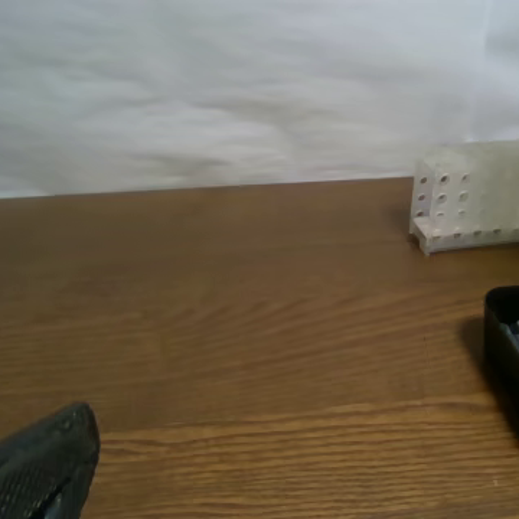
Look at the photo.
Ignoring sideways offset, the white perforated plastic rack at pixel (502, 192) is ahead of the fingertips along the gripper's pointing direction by 38.5 cm.
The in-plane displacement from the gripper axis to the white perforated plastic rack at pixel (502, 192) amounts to 15.5 cm to the right and 7.2 cm down.
